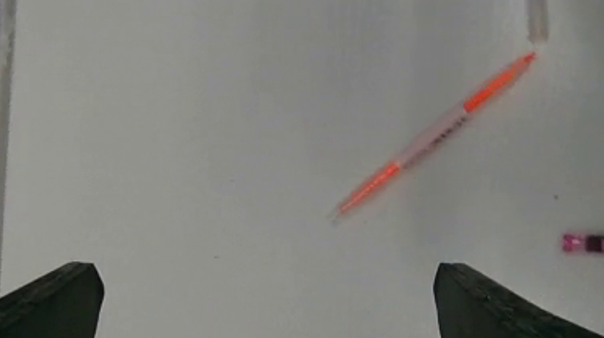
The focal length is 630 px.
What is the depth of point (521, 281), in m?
0.332
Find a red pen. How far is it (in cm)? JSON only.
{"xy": [574, 243], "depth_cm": 31.9}
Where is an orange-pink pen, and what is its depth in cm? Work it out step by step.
Position in the image: (499, 83)
Edges: (336, 217), (535, 52)
Span in the image = √((535 − 336)² + (217 − 52)²) = 259 px
Physical span ≈ 14.3 cm
Depth = focal length × physical span / span in the image = 630 × 14.3 / 259 = 34.8 cm
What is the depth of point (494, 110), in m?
0.337
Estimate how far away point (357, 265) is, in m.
0.372
